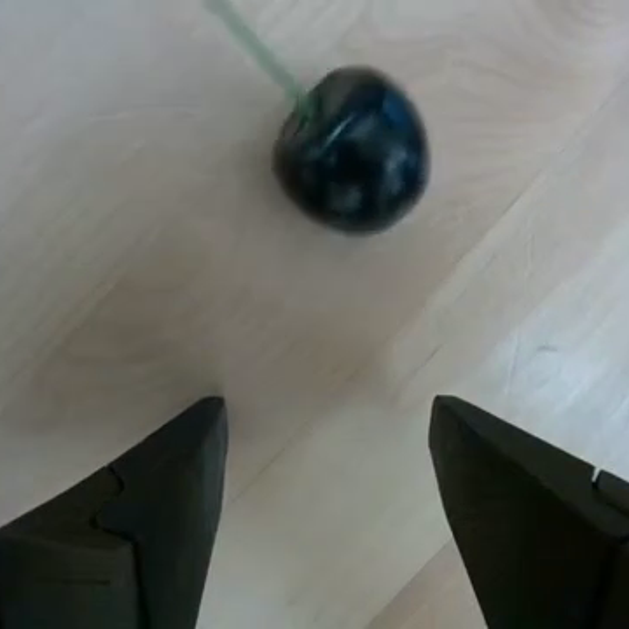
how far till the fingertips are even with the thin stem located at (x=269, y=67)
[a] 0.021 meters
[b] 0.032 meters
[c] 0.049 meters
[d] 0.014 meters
[b] 0.032 meters
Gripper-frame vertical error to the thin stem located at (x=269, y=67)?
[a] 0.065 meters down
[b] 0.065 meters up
[b] 0.065 meters up
